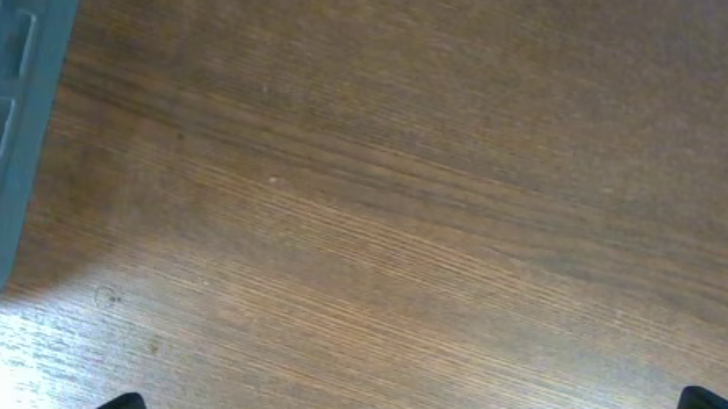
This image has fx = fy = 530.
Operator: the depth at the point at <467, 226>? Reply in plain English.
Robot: The range from the camera to the point at <467, 226> is 277 millimetres.
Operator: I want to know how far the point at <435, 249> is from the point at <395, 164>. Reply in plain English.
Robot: A string stretched from the point at <435, 249> to the point at <395, 164> would measure 50 millimetres.
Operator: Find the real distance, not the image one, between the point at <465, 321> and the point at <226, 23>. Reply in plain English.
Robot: Taking depth into account, the point at <465, 321> and the point at <226, 23> are 198 millimetres apart.
